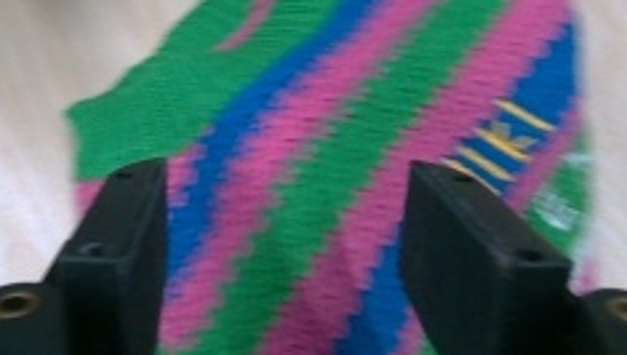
The camera's distance to pixel (62, 196) comes out to 16 centimetres.
Of pixel (414, 49) and pixel (462, 337), the camera is closer to pixel (462, 337).
The scene depth at the knit seen at (372, 81) is 16 centimetres.
Of pixel (110, 214) and pixel (329, 148), the one with the larger depth is pixel (329, 148).
Pixel (28, 276) sits 15 centimetres from the camera.
